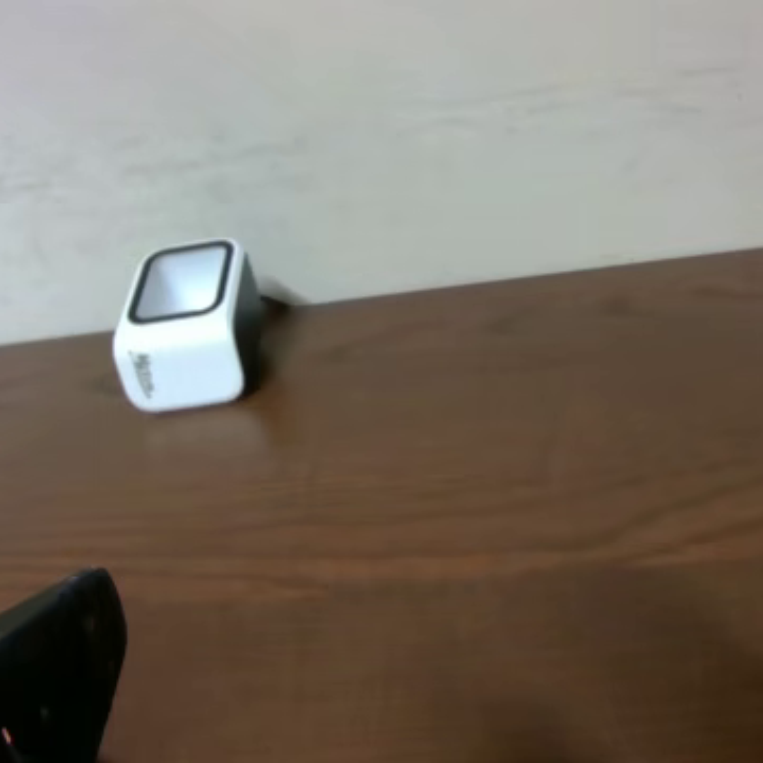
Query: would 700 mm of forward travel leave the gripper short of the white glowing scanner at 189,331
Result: No
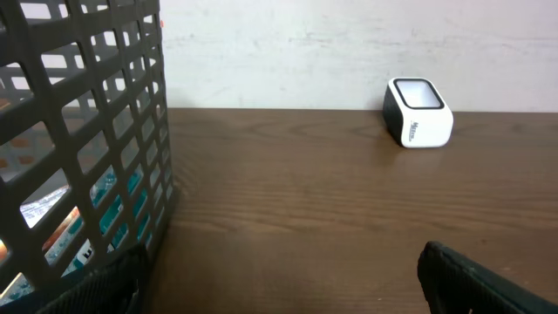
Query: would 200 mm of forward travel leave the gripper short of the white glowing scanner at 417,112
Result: Yes
